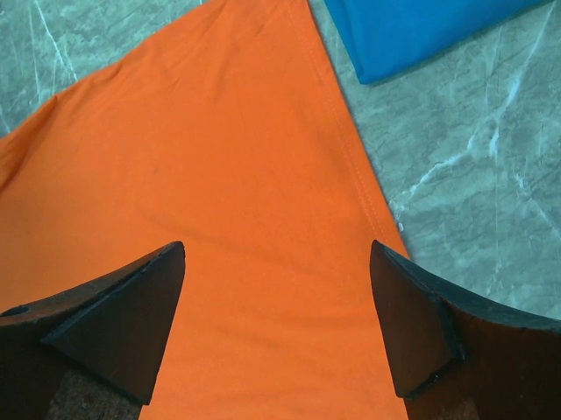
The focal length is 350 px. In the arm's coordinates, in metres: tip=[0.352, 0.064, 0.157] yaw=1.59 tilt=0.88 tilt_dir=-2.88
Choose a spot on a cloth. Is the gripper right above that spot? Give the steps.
Cloth: pixel (215, 142)
Going straight down, the gripper lands at: (332, 224)
Offset right in the image ≈ -0.106 m
Offset up in the image ≈ 0.073 m
Image right, in the arm's axes = (cos(yaw), sin(yaw)) = (cos(1.59), sin(1.59)) = (-0.019, 1.000)
Image up, in the arm's axes = (-sin(yaw), cos(yaw)) = (-1.000, -0.019)
Move = offset right · image right + offset up · image up = -0.106 · (-0.019, 1.000) + 0.073 · (-1.000, -0.019) = (-0.071, -0.107) m
Target = tip + move = (0.352, 0.064) + (-0.071, -0.107) = (0.281, -0.043) m
Distance to move = √((-0.071)² + (-0.107)²) = 0.128 m
Lined up (within 0.02 m)? 0.128 ≥ 0.02, so no
